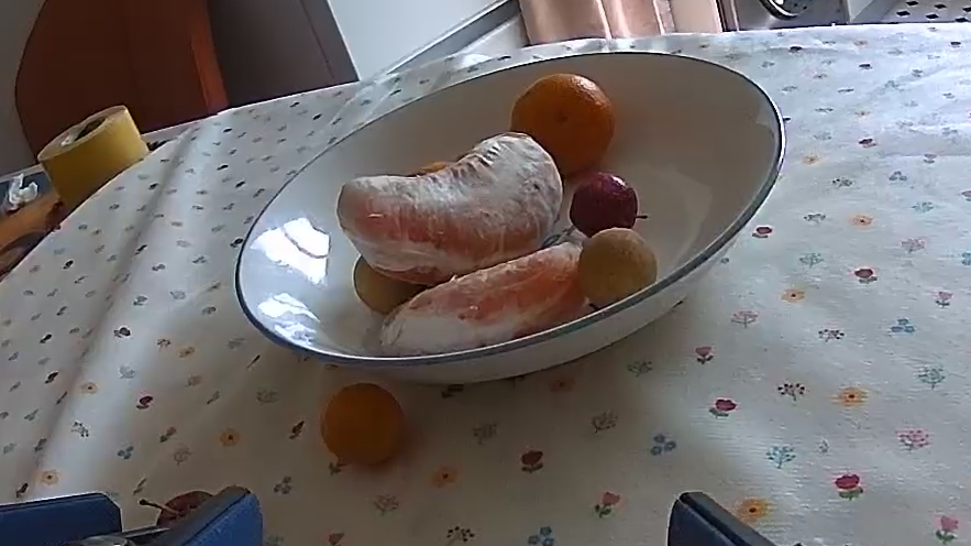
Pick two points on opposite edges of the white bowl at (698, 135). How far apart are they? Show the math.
Real size: about 19.4 cm
Edges: (245, 311), (782, 132)
Size in pixels = sqrt((782 - 245)^2 + (311 - 132)^2) = 566 px
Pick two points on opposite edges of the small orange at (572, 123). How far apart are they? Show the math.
Real size: about 4.1 cm
Edges: (530, 86), (605, 151)
Size in pixels = sqrt((605 - 530)^2 + (151 - 86)^2) = 99 px
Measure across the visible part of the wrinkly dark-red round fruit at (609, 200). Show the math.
Real size: about 2.5 cm
Edges: (569, 209), (637, 195)
Size in pixels = sqrt((637 - 569)^2 + (209 - 195)^2) = 69 px
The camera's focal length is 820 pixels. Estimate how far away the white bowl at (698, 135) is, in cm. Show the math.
Distance = focal length * real size / size in pixels = 820 * 19.4 / 566 = 28.1 cm
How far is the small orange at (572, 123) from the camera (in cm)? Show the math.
Distance = focal length * real size / size in pixels = 820 * 4.1 / 99 = 34.0 cm
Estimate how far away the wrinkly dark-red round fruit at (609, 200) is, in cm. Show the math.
Distance = focal length * real size / size in pixels = 820 * 2.5 / 69 = 29.7 cm
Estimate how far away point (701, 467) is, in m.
0.209
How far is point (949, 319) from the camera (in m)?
0.217
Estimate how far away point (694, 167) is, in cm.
30.3
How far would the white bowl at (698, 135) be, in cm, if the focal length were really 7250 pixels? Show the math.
Distance = focal length * real size / size in pixels = 7250 * 19.4 / 566 = 248.5 cm
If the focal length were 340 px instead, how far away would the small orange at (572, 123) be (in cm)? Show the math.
Distance = focal length * real size / size in pixels = 340 * 4.1 / 99 = 14.1 cm
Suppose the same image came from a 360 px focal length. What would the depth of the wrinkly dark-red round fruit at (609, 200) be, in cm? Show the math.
Distance = focal length * real size / size in pixels = 360 * 2.5 / 69 = 13.0 cm
